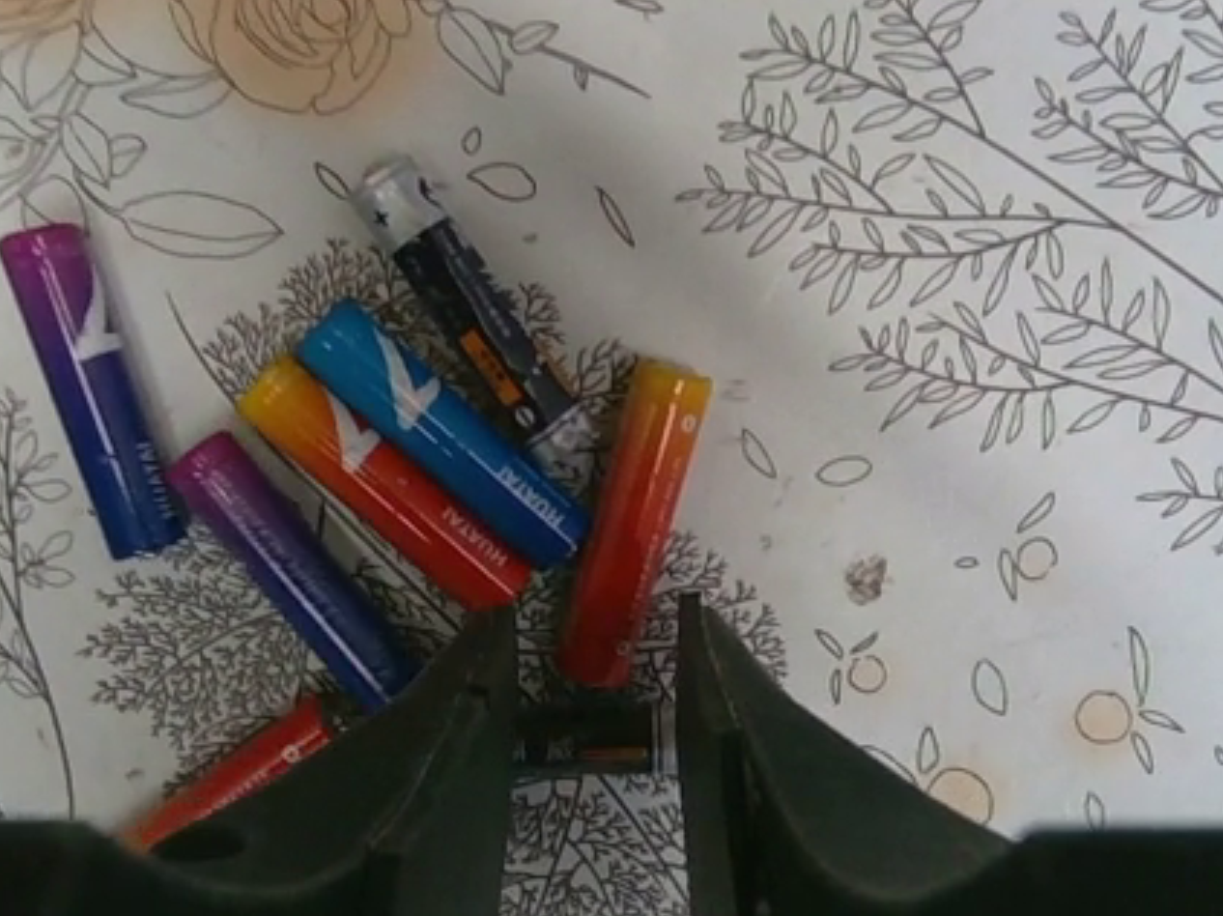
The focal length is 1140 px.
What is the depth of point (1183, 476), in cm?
15.7
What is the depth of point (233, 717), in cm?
16.0
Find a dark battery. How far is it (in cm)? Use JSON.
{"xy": [395, 204], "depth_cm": 13.9}
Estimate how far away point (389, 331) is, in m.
0.150
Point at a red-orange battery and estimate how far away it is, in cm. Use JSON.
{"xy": [668, 407], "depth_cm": 14.4}
